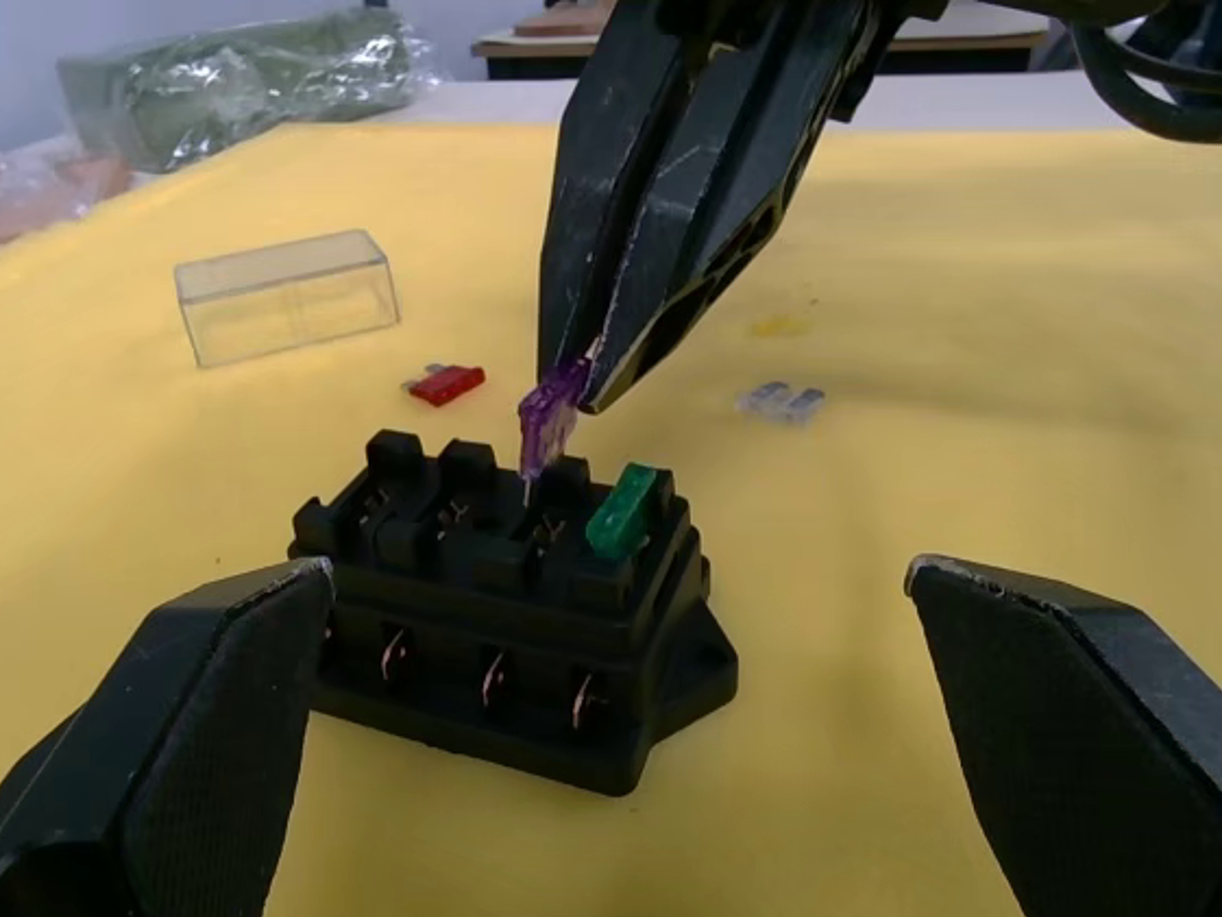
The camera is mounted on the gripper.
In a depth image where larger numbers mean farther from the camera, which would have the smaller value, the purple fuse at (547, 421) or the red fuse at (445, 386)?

The purple fuse.

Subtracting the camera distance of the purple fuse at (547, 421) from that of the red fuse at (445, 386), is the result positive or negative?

Positive.

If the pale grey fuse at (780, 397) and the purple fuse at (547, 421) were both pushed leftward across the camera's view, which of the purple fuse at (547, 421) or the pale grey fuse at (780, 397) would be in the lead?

The purple fuse.

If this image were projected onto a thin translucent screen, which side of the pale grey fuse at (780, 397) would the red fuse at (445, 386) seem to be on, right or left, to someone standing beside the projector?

Left.

